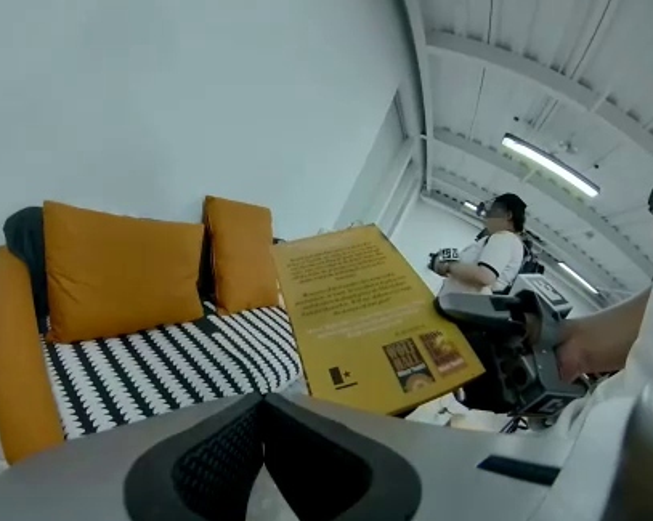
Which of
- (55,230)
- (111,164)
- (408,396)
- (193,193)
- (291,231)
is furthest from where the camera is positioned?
(291,231)

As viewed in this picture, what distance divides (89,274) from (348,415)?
70.1 centimetres

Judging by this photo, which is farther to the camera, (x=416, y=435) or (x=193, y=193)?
(x=193, y=193)

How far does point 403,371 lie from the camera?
0.644 ft

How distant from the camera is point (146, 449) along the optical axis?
45 millimetres

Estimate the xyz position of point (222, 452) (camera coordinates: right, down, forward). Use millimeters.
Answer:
(-32, 66, 62)

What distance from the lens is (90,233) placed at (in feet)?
1.422

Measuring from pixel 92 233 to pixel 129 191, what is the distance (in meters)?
0.238

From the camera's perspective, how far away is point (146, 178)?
0.645 meters

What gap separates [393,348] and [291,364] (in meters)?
0.728

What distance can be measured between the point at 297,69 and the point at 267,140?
0.354m

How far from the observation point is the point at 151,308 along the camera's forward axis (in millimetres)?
587

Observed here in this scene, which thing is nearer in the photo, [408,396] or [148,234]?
[408,396]

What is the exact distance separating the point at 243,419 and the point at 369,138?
76.23 inches

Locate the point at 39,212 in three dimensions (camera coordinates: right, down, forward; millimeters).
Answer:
(-740, -154, 354)

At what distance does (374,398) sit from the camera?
175 millimetres

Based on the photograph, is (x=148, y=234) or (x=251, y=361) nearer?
(x=148, y=234)

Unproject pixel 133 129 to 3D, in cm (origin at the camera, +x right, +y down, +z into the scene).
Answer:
(-55.0, -42.2, 53.5)

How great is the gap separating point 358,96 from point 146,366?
1.728 meters

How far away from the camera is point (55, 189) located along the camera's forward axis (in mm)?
395

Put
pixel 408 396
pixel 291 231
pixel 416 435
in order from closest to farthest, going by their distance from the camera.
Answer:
pixel 416 435 → pixel 408 396 → pixel 291 231

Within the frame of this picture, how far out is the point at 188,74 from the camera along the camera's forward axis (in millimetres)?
591

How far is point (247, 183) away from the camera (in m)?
1.047
